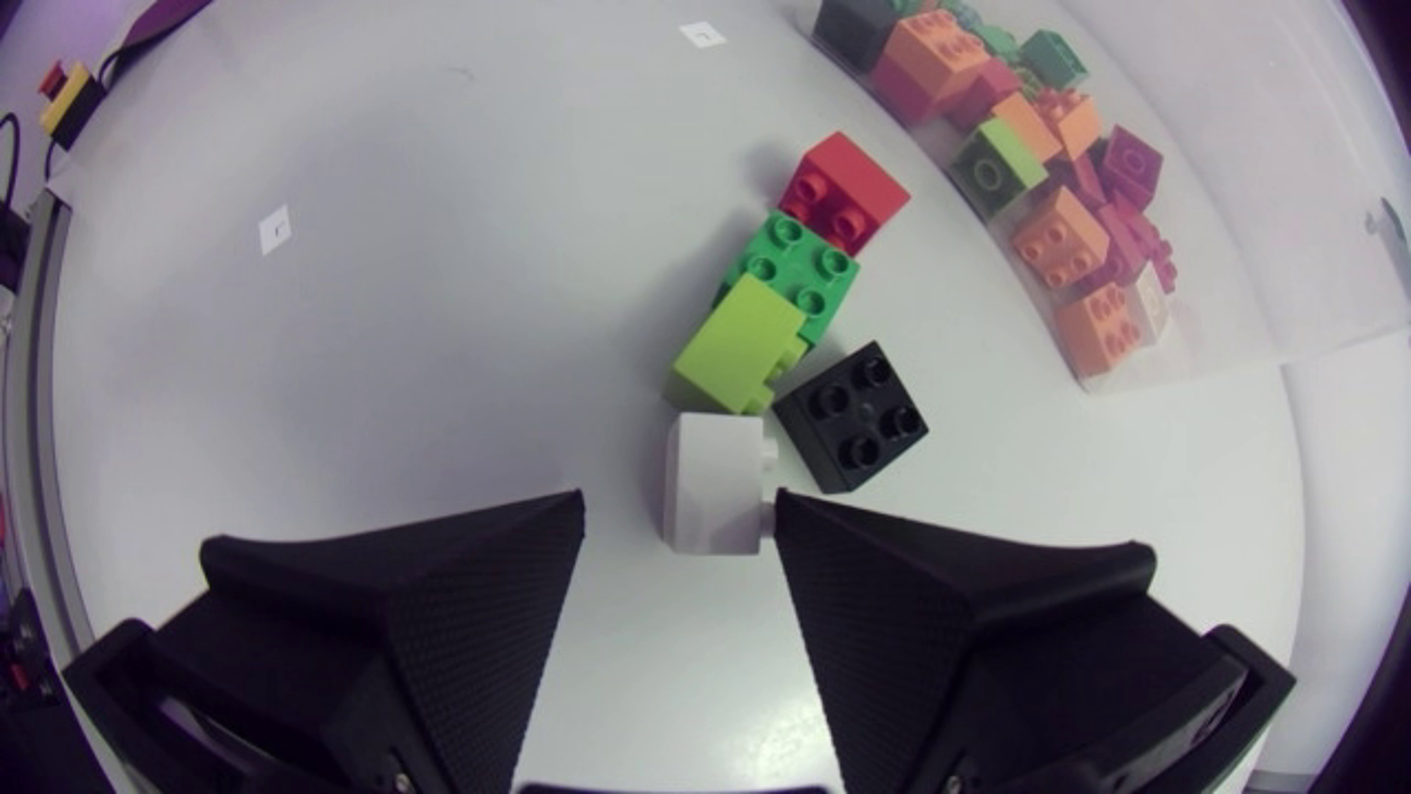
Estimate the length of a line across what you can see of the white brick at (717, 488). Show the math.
Physical size ≈ 3.2 cm
Opposite edges: (713, 554), (723, 415)
Size in pixels = sqrt((723 - 713)^2 + (554 - 415)^2) = 139 px
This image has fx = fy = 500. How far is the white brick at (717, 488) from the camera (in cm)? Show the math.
Depth = focal length * physical size / size in pixels = 500 * 3.2 / 139 = 11.5 cm
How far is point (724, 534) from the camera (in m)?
0.110
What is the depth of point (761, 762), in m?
0.118
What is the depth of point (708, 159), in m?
0.168
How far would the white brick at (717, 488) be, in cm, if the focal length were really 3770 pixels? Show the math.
Depth = focal length * physical size / size in pixels = 3770 * 3.2 / 139 = 86.8 cm
